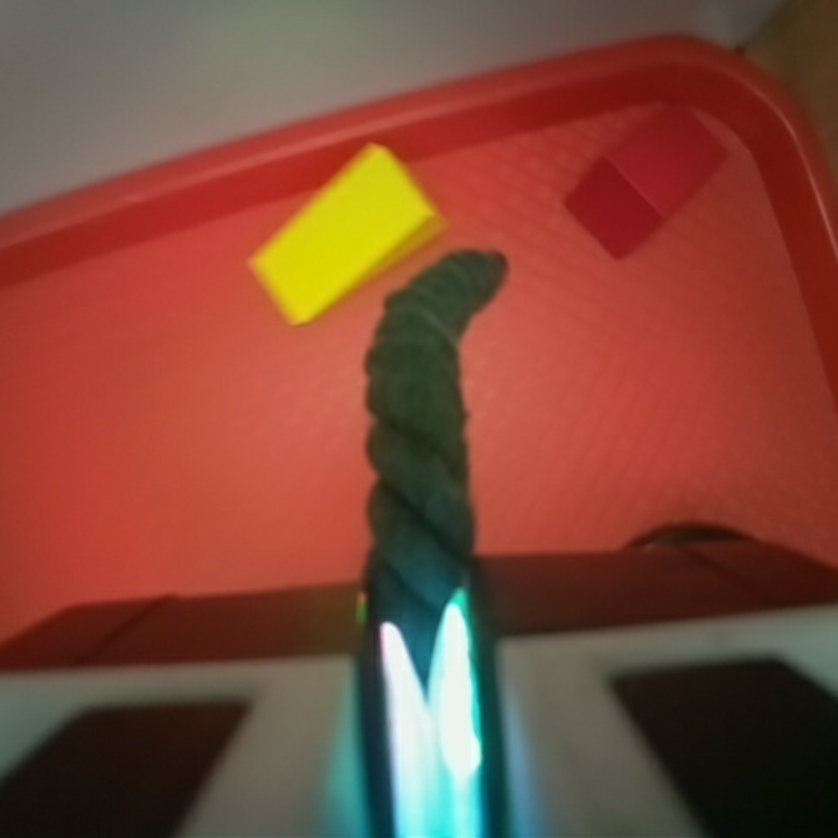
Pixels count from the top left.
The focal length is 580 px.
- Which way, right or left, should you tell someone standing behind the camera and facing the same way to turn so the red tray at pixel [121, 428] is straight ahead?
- Left
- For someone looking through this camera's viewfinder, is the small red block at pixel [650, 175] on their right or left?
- Right
